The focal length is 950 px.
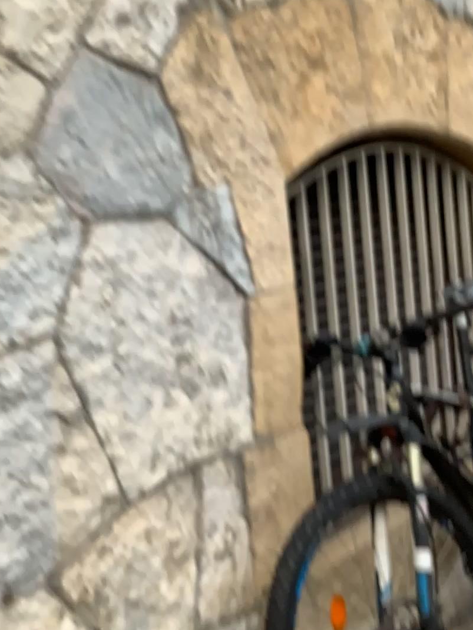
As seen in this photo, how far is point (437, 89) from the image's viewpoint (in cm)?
299

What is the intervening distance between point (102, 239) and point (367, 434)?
0.99m

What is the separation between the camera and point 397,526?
2405 millimetres

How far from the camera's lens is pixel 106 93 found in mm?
1868

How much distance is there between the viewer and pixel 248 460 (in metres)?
2.22

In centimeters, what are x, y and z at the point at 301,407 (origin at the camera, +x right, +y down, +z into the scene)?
(15, 22, 230)

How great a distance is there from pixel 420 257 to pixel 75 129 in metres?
1.57

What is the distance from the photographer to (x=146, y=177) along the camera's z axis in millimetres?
1958

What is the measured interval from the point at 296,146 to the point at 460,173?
1.09 metres

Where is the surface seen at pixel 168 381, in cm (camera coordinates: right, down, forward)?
(-14, 14, 201)

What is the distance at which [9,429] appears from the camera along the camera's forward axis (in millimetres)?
1687

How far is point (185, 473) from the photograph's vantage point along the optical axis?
2.06 m

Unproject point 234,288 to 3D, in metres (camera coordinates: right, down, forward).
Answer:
(0.00, -0.06, 2.17)

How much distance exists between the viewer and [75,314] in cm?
181

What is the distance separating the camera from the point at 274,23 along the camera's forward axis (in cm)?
230
